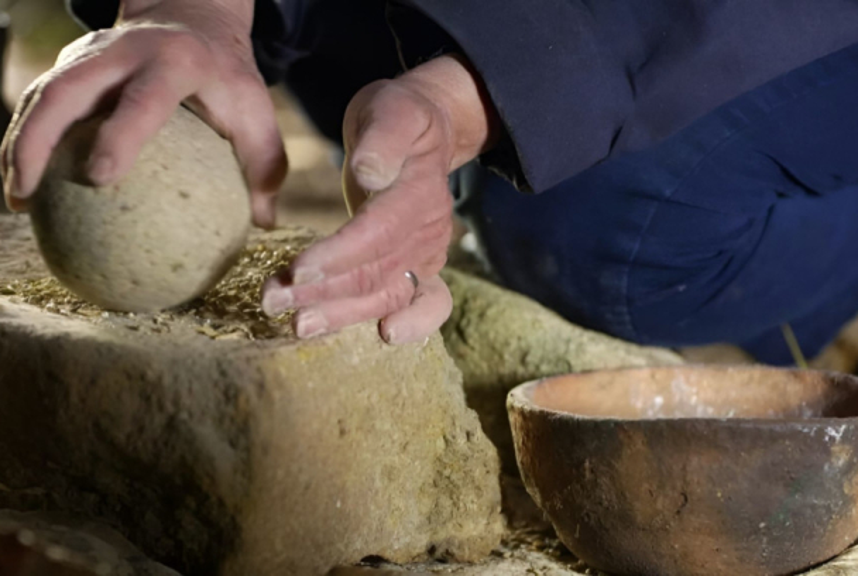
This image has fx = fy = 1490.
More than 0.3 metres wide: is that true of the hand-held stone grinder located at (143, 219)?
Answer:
No.
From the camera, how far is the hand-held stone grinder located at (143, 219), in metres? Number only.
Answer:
0.891
